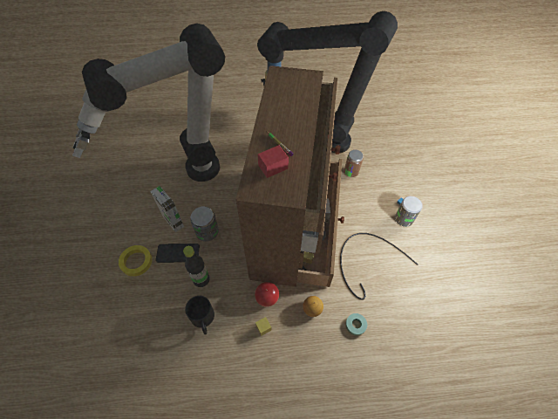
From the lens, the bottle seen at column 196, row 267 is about 1.18 metres away.
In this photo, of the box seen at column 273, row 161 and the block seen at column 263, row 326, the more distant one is the block.
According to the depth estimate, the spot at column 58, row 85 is 1.87 metres from the camera.
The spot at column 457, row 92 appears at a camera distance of 1.86 metres.
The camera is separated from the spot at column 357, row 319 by 1.23 metres.
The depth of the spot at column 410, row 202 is 1.37 metres.
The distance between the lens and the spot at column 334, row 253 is 1.24 metres.
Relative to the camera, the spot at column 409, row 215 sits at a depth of 1.37 metres.
